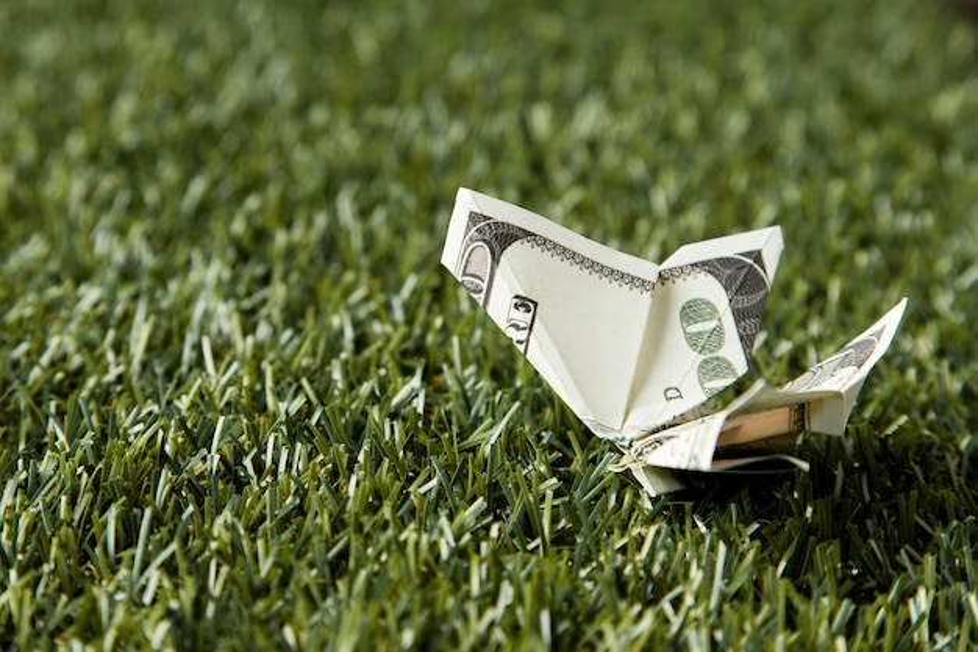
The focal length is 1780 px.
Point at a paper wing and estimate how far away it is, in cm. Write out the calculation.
Pixel: (555, 300)
Endpoints: (458, 191), (630, 385)
Size in the image = sqrt((630 - 458)^2 + (385 - 191)^2) = 259 px
Real size: about 4.9 cm
Depth = focal length * real size / size in the image = 1780 * 4.9 / 259 = 33.7 cm
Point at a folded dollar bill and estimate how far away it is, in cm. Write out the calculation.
Pixel: (652, 338)
Endpoints: (446, 244), (842, 426)
Size in the image = sqrt((842 - 446)^2 + (426 - 244)^2) = 436 px
Real size: about 8.2 cm
Depth = focal length * real size / size in the image = 1780 * 8.2 / 436 = 33.5 cm
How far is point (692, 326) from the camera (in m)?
0.335
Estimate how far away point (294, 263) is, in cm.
44.0
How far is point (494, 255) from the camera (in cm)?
33.0
